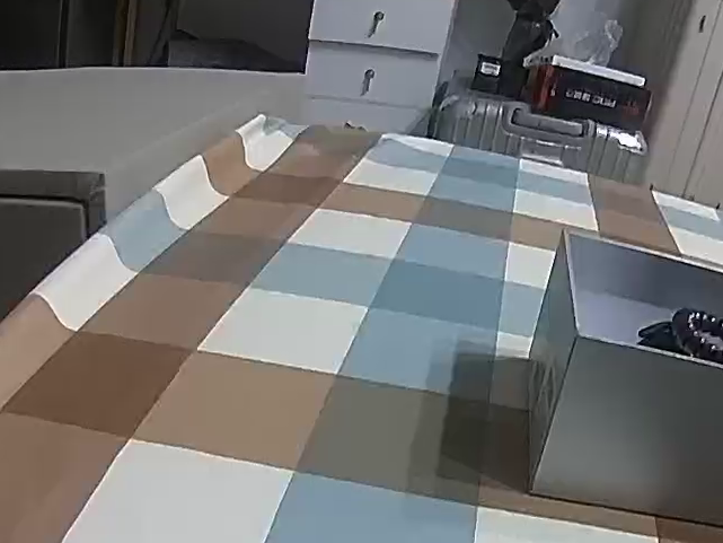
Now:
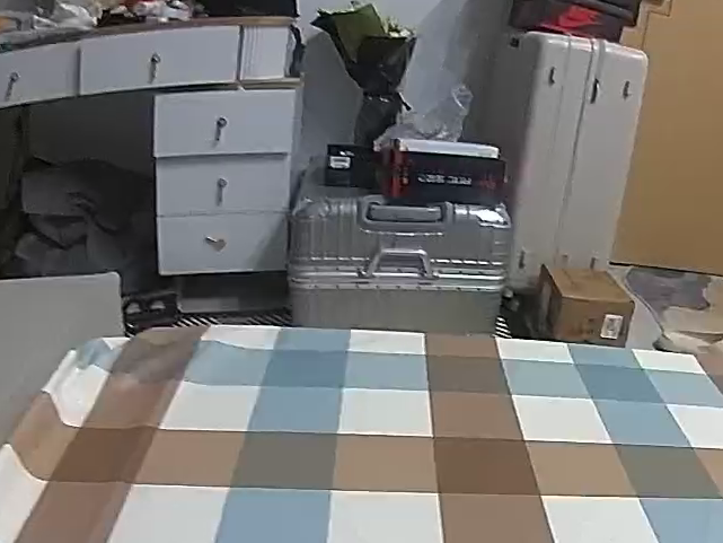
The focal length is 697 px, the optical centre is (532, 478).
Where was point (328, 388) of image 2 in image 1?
[502, 186]
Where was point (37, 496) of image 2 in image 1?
[218, 204]
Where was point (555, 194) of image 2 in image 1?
[691, 137]
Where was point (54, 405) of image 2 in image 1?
[242, 147]
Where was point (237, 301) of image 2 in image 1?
hidden
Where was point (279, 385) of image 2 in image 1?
[455, 176]
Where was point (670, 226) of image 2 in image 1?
out of view
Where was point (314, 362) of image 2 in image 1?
[487, 170]
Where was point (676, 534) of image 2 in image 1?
out of view
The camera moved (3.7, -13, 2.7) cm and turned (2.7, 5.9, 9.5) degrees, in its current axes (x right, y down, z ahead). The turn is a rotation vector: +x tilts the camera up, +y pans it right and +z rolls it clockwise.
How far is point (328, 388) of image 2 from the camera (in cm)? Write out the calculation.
Same point in image 1: (502, 186)
Lens distortion: too large to triangulate
Depth ~ 49.9 cm
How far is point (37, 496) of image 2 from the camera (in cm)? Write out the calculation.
Same point in image 1: (218, 204)
Lens distortion: too large to triangulate
Depth ~ 34.7 cm
